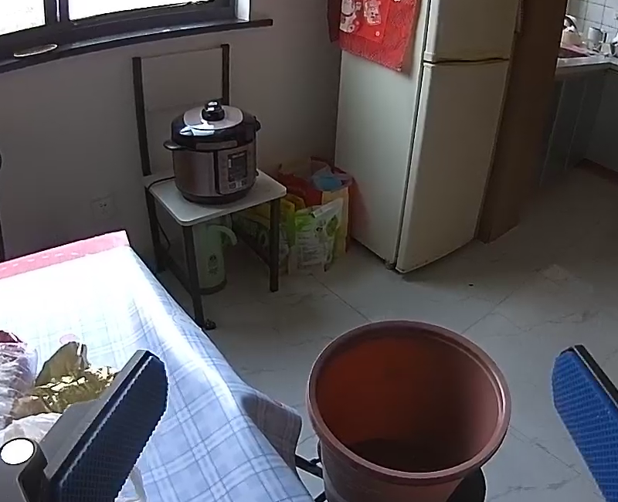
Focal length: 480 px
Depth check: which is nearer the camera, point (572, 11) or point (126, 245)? Point (126, 245).
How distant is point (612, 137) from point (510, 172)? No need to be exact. Roughly 5 ft.
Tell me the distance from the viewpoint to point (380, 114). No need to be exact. Roughly 5 ft.
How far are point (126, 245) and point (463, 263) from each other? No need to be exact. Roughly 5 ft.
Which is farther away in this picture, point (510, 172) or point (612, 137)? Point (612, 137).
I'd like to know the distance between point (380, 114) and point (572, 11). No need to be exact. Roughly 8 ft.
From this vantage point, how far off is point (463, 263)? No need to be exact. Roughly 6 ft.
